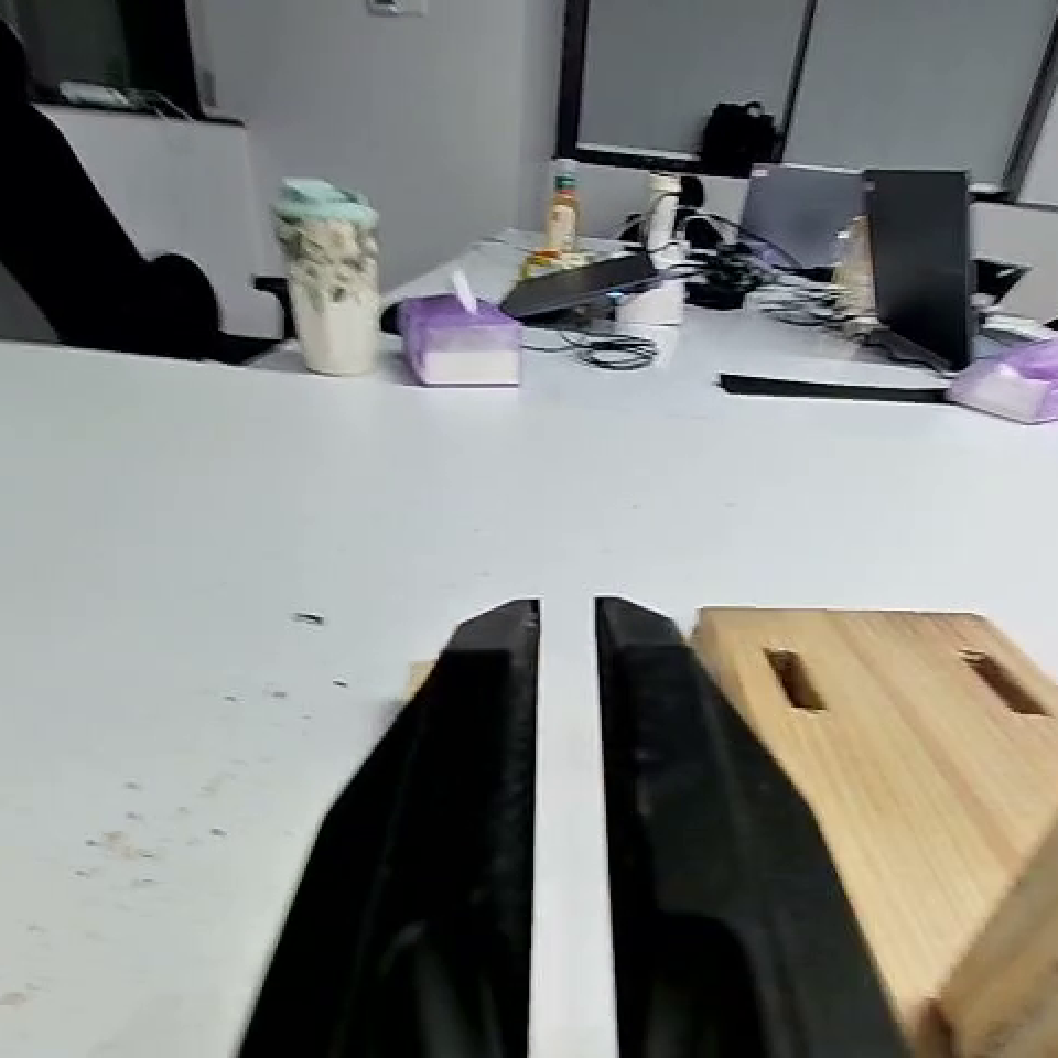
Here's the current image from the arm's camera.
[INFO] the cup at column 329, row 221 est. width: 7 centimetres
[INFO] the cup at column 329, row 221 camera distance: 55 centimetres
